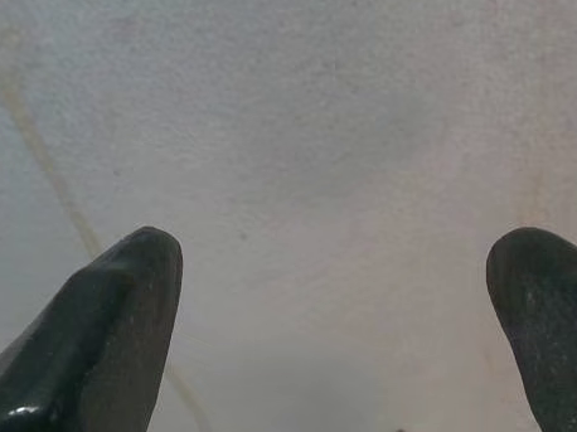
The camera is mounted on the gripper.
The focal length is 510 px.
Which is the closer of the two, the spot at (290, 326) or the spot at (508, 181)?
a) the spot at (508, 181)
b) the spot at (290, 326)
a
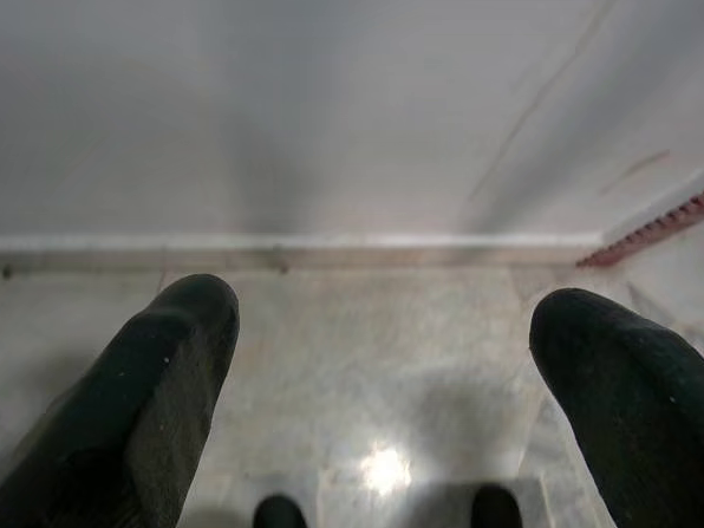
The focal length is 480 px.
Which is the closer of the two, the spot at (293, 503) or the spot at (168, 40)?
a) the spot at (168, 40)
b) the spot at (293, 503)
a
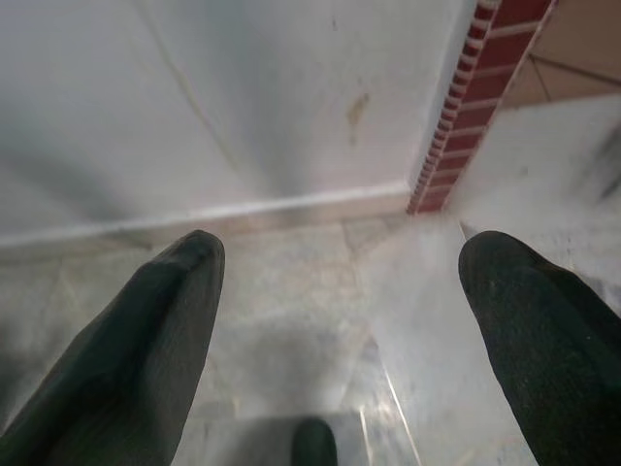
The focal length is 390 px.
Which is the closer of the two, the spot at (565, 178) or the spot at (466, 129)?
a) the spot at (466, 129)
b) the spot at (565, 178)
a
